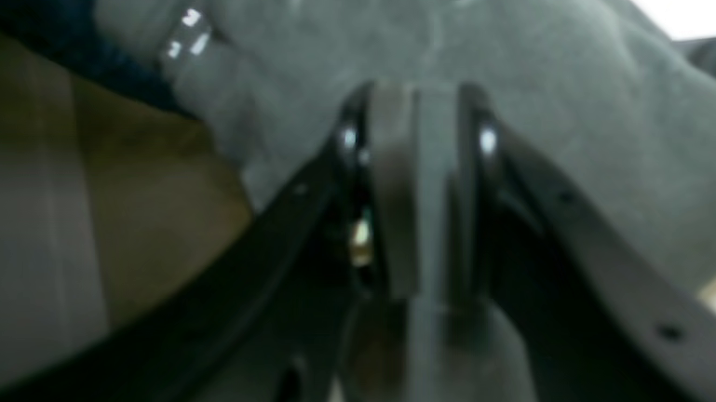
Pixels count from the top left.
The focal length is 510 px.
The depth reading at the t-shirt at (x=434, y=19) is 0.14 m.
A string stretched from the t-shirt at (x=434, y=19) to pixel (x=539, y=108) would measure 0.04 m.
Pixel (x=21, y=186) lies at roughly 1.45 m from the camera.
